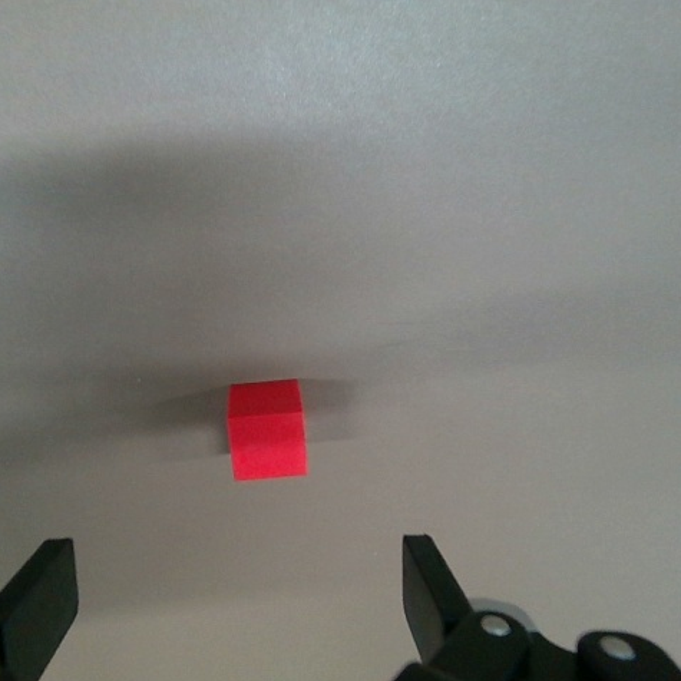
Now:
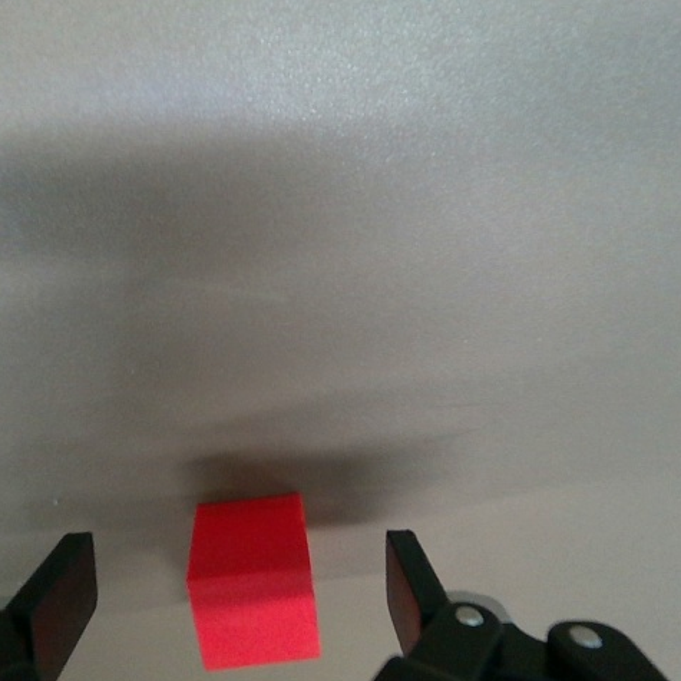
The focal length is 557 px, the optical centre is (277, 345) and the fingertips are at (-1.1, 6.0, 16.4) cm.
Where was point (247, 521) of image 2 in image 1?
[264, 392]
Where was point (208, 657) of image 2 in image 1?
[237, 470]
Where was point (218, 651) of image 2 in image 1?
[243, 466]
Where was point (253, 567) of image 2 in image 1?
[268, 412]
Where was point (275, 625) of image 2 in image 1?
[280, 451]
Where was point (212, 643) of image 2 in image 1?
[240, 460]
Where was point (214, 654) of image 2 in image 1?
[241, 468]
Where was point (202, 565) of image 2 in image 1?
[236, 411]
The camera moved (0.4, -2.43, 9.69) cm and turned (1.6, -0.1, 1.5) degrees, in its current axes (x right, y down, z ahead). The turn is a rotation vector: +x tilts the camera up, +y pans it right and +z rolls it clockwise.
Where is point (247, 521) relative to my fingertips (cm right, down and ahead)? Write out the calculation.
In image 1: (264, 392)
Lens distortion: small
With the camera's turn undone = (264, 392) rotated by (-1.6, 0.1, -1.5) degrees = (266, 408)
Disparity in y = 408 - 521 = -113 px
Pixels from centre = 408 - 345 = 63 px
Depth = (focal length * move down - pixels from centre * move ahead) / disparity = (557 * (-2.43) - 63 * 9.69) / (-113) = (-1353.51 - 610.47) / (-113) = -1963.98 / (-113) = 17.4 cm
Right of the camera = (x - centre x) * depth / focal length = (247 - 277) * 17.4 / 557 = -0.9 cm
Down from the camera = (y - centre y) * depth / focal length = (521 - 345) * 17.4 / 557 = 5.5 cm
Offset = (right, down, depth) - fingertips = (-0.9, 5.5, 17.4) - (-1.1, 6.0, 16.4) = (0.2, -0.5, 1.0) cm
Between the fingers? maybe
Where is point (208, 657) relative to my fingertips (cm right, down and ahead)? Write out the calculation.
In image 1: (237, 470)
Lens distortion: small
With the camera's turn undone = (237, 470) rotated by (-1.6, 0.1, -1.5) degrees = (241, 487)
Disparity in y = 487 - 657 = -170 px
Pixels from centre = 487 - 345 = 142 px
Depth = (focal length * move down - pixels from centre * move ahead) / disparity = (557 * (-2.43) - 142 * 9.69) / (-170) = (-1353.51 - 1375.98) / (-170) = -2729.49 / (-170) = 16.1 cm
Right of the camera = (x - centre x) * depth / focal length = (208 - 277) * 16.1 / 557 = -2.0 cm
Down from the camera = (y - centre y) * depth / focal length = (657 - 345) * 16.1 / 557 = 9.0 cm
Offset = (right, down, depth) - fingertips = (-2.0, 9.0, 16.1) - (-1.1, 6.0, 16.4) = (-0.9, 3.0, -0.3) cm
Between the fingers? no
